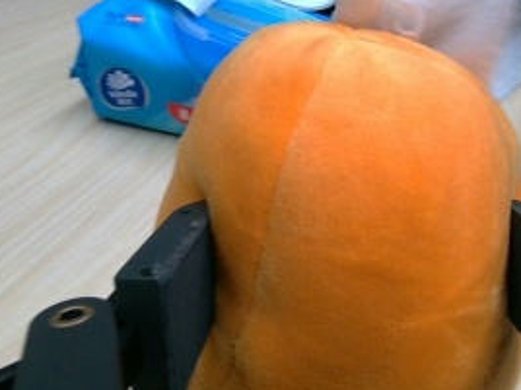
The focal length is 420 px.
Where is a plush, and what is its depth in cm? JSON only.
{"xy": [356, 189], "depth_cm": 7.2}
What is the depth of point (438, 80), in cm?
7.9
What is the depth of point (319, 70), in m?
0.08
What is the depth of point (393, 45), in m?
0.08
